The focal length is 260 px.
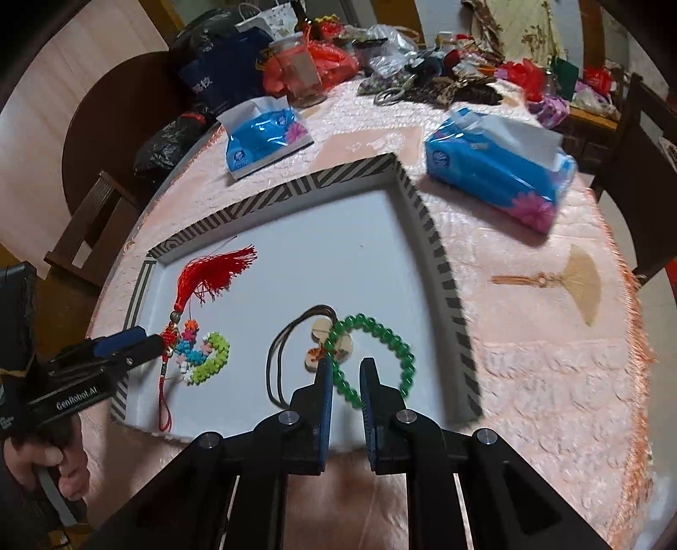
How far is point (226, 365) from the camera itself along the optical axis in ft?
0.661

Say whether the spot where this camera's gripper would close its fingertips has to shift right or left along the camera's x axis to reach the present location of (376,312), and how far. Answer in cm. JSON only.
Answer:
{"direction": "right", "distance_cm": 2.4}

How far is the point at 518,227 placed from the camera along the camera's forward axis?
0.180m

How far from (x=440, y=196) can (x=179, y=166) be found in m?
0.689

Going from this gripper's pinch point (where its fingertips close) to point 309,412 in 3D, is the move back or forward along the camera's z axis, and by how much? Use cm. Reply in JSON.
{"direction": "back", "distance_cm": 4.4}

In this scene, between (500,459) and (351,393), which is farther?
(351,393)

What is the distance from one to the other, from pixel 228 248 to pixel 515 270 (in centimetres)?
28.1

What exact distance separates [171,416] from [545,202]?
14.71 inches

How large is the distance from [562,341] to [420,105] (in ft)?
1.312

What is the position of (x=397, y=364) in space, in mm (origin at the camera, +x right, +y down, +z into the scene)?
(36, 42, 163)

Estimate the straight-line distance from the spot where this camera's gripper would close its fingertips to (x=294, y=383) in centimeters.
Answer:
6.4

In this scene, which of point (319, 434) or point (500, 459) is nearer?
point (500, 459)

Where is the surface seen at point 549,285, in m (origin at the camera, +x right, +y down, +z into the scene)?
(0.159, -0.011, 0.152)

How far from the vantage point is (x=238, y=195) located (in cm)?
32.8

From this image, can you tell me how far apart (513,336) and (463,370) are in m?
0.055

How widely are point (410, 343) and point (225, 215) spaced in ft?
0.753

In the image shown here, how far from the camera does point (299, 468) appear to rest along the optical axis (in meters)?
0.065

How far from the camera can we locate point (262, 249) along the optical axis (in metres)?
0.250

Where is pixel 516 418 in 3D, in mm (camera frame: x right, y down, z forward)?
(110, 74, 124)

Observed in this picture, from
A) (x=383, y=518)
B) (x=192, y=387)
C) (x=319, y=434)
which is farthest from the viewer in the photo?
(x=192, y=387)

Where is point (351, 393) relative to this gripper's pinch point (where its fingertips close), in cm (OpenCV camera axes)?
(0.6, 2.4, 3.3)

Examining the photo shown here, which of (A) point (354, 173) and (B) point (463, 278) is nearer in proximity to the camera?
(B) point (463, 278)

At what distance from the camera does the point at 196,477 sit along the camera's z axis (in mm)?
51

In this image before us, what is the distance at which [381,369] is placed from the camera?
6.52 inches

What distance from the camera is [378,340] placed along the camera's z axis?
0.175 m

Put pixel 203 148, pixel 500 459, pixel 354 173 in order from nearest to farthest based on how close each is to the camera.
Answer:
pixel 500 459
pixel 354 173
pixel 203 148

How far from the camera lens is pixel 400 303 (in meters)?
0.182
